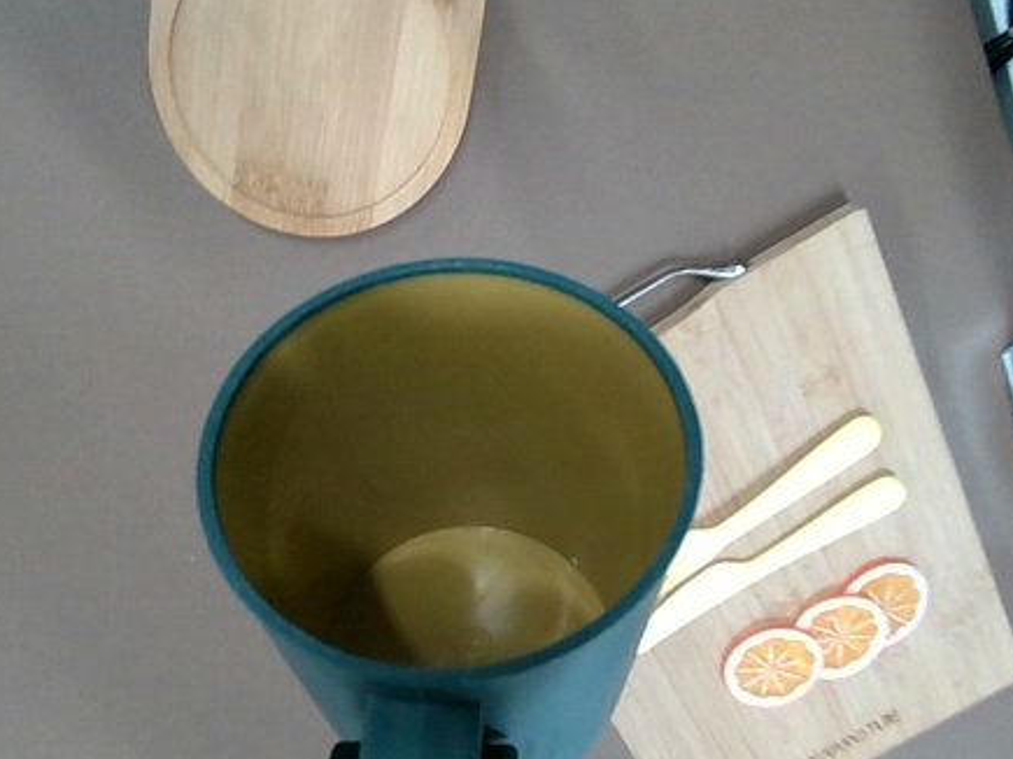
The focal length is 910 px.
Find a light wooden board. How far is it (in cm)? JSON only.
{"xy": [313, 43], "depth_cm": 38.4}
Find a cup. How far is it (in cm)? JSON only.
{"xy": [448, 473], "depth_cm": 20.4}
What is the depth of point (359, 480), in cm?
19.4
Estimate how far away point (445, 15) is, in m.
0.387
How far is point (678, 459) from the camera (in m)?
0.152
